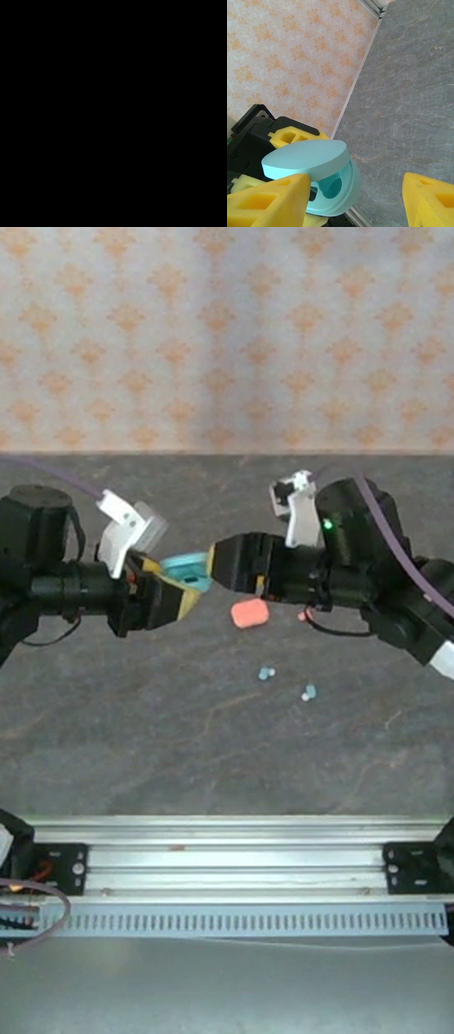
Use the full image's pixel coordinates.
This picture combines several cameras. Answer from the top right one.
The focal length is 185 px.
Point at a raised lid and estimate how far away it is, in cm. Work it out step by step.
Location: (305, 158)
Edges: (261, 162), (349, 159)
Size in the image = √((349 - 261)² + (162 - 159)²) = 88 px
Physical size ≈ 5.3 cm
Depth = focal length · physical size / size in the image = 185 · 5.3 / 88 = 11.1 cm
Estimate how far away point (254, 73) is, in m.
0.587
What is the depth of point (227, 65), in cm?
54.0
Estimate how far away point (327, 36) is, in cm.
70.4
